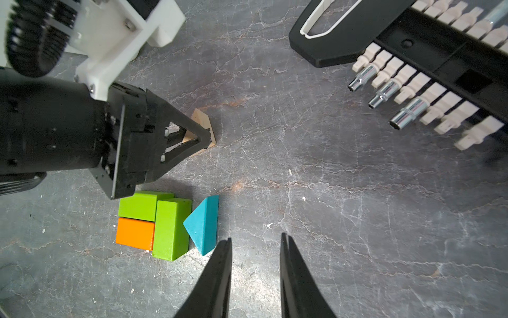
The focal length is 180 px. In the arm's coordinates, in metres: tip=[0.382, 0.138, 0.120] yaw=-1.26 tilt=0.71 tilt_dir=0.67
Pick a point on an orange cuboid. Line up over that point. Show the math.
Orange cuboid: pixel (135, 233)
Where the gripper would land: (284, 223)
Gap right in the picture ~ -0.182 m
Gap up in the picture ~ -0.016 m
Picture right, in the arm's axes = (cos(yaw), sin(yaw)) = (cos(-1.26), sin(-1.26)) = (0.306, -0.952)
Picture up, in the arm's axes = (-sin(yaw), cos(yaw)) = (0.952, 0.306)
Move = gap right * picture right + gap up * picture up = -0.182 * (0.306, -0.952) + (-0.016) * (0.952, 0.306) = (-0.071, 0.168) m
New position = tip + move = (0.382, 0.138) + (-0.071, 0.168) = (0.311, 0.306) m
Distance to move = sqrt((-0.071)**2 + 0.168**2) = 0.182 m
Lined up to begin with (within 0.02 m)? 0.182 >= 0.02, so no
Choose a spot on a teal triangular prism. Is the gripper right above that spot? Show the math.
Teal triangular prism: pixel (203, 225)
Where the gripper would land: (284, 223)
Gap right in the picture ~ -0.085 m
Gap up in the picture ~ -0.003 m
Picture right, in the arm's axes = (cos(yaw), sin(yaw)) = (cos(-1.26), sin(-1.26)) = (0.306, -0.952)
Picture up, in the arm's axes = (-sin(yaw), cos(yaw)) = (0.952, 0.306)
Move = gap right * picture right + gap up * picture up = -0.085 * (0.306, -0.952) + (-0.003) * (0.952, 0.306) = (-0.029, 0.080) m
New position = tip + move = (0.382, 0.138) + (-0.029, 0.080) = (0.353, 0.218) m
Distance to move = sqrt((-0.029)**2 + 0.080**2) = 0.085 m
Lined up (within 0.02 m)? 0.085 >= 0.02, so no
